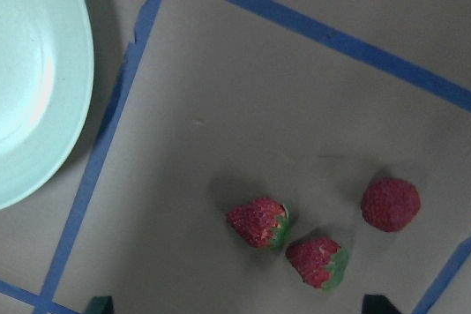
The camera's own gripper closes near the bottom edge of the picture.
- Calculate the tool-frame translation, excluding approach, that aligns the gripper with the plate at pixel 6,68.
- Move 13.1 centimeters to the left and 10.2 centimeters up.
